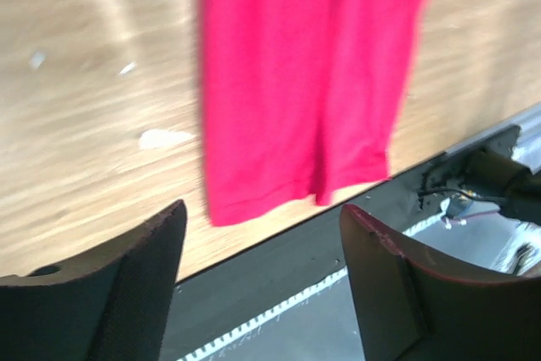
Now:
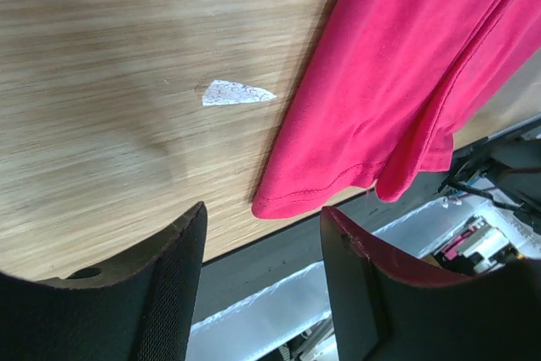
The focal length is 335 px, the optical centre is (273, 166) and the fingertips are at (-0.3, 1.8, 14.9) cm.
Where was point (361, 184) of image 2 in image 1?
[299, 196]
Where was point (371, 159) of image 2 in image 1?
[298, 175]
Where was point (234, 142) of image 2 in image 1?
[175, 169]
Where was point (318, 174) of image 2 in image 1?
[252, 187]
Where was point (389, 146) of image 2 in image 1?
[309, 164]
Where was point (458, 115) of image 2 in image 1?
[376, 132]
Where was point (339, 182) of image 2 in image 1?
[279, 195]
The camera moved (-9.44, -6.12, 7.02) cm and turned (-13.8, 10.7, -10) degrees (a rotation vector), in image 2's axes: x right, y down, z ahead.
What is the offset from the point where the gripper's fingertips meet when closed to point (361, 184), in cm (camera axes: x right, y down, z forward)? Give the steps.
Match in image 1: (299, 196)
Lens distortion: small
Without the rotation = (299, 196) rotated by (13.8, -10.7, 10) degrees = (238, 114)
Shift in x = 238 - 361 = -123 px
Pixels from centre = 238 - 273 = -35 px
Depth = (focal length * move right - pixels from centre * move ahead) / shift = (335 * (-9.44) - (-35) * 7.02) / (-123) = (-3162.4 - (-245.7)) / (-123) = -2916.7 / (-123) = 23.7 cm
Right of the camera = (x - centre x) * depth / focal length = (361 - 273) * 23.7 / 335 = 6.2 cm
Down from the camera = (y - centre y) * depth / focal length = (184 - 166) * 23.7 / 335 = 1.3 cm
From the fingertips = (right, down, depth) - fingertips = (6.2, 1.3, 23.7) - (-0.3, 1.8, 14.9) = (6.5, -0.5, 8.8) cm
Would the fingertips close on that exact spot? no
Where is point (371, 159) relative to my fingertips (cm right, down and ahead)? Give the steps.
Match in image 1: (298, 175)
Lens distortion: small
Without the rotation = (298, 175) rotated by (13.8, -10.7, 10) degrees = (240, 92)
Shift in x = 240 - 371 = -131 px
Pixels from centre = 240 - 273 = -33 px
Depth = (focal length * move right - pixels from centre * move ahead) / shift = (335 * (-9.44) - (-33) * 7.02) / (-131) = (-3162.4 - (-231.66)) / (-131) = -2930.74 / (-131) = 22.4 cm
Right of the camera = (x - centre x) * depth / focal length = (371 - 273) * 22.4 / 335 = 6.6 cm
Down from the camera = (y - centre y) * depth / focal length = (159 - 166) * 22.4 / 335 = -0.5 cm
From the fingertips = (right, down, depth) - fingertips = (6.6, -0.5, 22.4) - (-0.3, 1.8, 14.9) = (6.9, -2.3, 7.5) cm
Would the fingertips close on that exact spot? no
